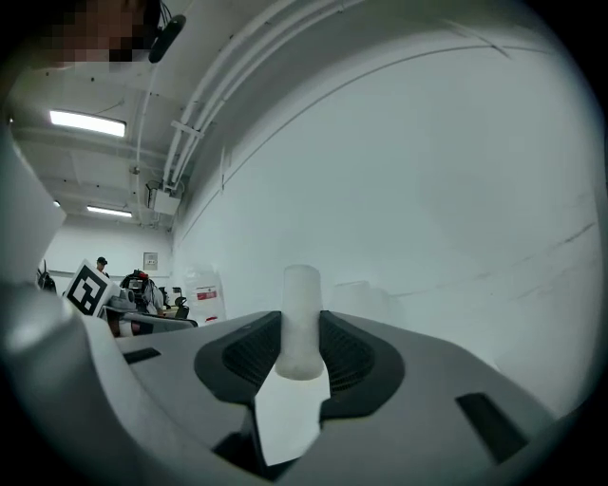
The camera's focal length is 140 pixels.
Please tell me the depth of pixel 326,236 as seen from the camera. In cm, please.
60.7
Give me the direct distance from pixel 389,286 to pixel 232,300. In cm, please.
109.9
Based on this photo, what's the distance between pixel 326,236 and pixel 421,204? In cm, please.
37.9
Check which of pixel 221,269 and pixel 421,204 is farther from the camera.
pixel 221,269
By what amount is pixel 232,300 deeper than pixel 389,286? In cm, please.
59.5
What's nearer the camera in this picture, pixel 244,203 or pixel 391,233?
pixel 391,233
